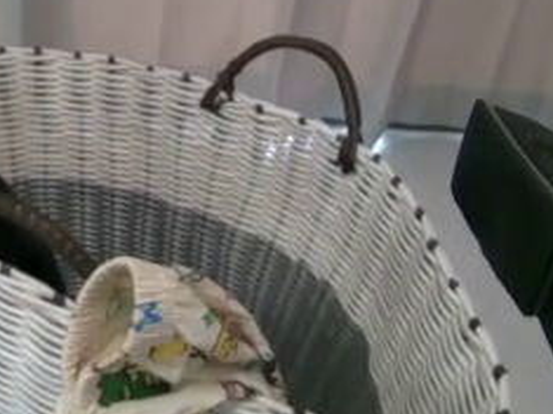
the point at 107,50/the point at 288,137 closer to camera = The point at 288,137.
depth of the point at 100,90 = 70cm.
nearest pick (the point at 417,1, the point at 358,365) = The point at 358,365.
shallower of the point at 417,384 and the point at 208,372 = The point at 208,372.
line length the point at 417,384 to the point at 208,372 = 22cm.
